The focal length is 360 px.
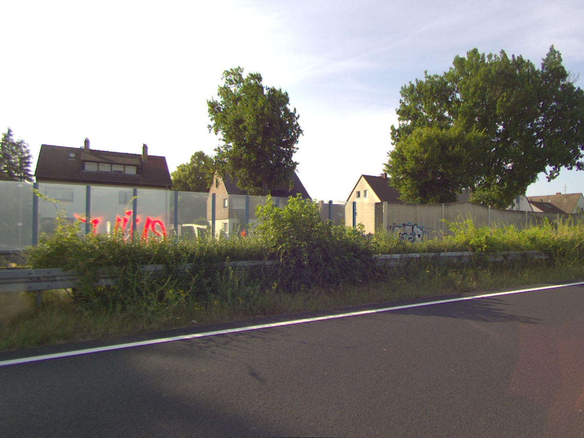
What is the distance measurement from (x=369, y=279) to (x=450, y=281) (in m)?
2.12

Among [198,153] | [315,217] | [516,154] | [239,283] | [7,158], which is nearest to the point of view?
[239,283]

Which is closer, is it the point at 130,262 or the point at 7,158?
the point at 130,262

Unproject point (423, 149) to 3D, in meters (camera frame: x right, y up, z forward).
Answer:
(11.97, 6.06, 32.00)

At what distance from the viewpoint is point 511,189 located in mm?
36962

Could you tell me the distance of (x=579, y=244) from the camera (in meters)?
13.3

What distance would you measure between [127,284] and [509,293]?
25.0ft

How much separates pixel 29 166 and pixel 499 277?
1441 inches

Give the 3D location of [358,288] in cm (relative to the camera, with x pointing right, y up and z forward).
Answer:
(147, -148, 783)

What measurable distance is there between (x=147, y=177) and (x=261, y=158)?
18.0 metres

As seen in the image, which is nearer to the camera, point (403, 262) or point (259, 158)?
point (403, 262)

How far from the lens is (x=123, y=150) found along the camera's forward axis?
135 feet

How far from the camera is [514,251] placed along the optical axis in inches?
453

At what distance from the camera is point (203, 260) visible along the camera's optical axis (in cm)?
663

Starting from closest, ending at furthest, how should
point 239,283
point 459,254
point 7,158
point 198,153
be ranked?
1. point 239,283
2. point 459,254
3. point 7,158
4. point 198,153

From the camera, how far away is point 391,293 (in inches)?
291

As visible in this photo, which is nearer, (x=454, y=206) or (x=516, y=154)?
(x=454, y=206)

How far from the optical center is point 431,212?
2739 centimetres

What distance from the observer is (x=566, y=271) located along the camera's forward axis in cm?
1092

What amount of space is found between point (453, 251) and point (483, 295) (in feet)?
8.76

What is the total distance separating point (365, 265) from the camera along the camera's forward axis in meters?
8.31

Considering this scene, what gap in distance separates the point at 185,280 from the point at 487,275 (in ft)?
25.3

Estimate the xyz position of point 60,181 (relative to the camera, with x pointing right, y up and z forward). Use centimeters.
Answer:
(-2145, 336, 3456)
